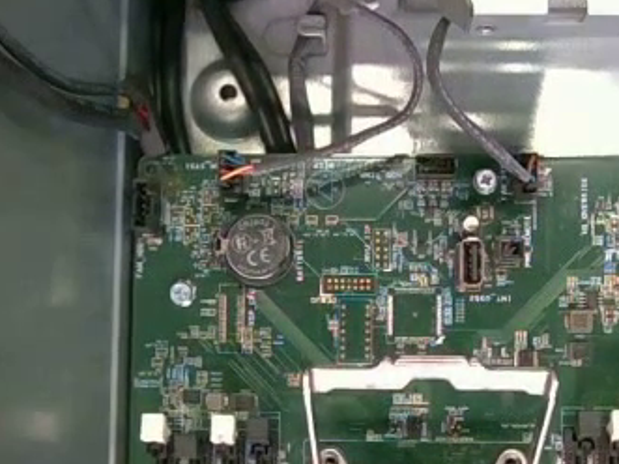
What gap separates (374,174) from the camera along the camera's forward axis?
0.773ft

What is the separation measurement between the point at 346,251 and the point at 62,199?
0.274 feet

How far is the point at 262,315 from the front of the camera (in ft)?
0.764

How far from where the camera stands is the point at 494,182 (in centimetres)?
22.8

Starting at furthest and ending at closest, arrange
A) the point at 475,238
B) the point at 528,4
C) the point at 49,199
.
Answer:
the point at 475,238
the point at 49,199
the point at 528,4

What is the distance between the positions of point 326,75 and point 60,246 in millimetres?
108

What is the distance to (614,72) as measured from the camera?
0.244 meters

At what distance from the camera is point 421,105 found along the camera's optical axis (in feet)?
0.822

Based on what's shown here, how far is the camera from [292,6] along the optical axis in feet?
0.864

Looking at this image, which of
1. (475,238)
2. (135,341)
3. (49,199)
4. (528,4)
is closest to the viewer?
(528,4)

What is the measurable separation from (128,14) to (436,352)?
14.3 cm

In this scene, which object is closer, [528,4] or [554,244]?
[528,4]

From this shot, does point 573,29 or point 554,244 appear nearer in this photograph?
point 573,29

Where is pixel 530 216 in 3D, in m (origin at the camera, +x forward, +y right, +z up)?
(0.228, 0.069, 0.005)

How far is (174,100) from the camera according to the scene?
259mm

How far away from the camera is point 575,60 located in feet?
0.810

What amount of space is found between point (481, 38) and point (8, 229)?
0.532 feet

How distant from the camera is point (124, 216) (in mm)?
237

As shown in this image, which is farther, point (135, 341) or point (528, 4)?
point (135, 341)

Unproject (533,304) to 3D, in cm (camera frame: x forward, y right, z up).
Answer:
(22.3, 7.0, -2.2)

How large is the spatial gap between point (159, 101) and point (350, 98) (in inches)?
2.50

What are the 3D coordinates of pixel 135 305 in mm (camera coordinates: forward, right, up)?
(238, -54, -24)

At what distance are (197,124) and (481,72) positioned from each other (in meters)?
0.098
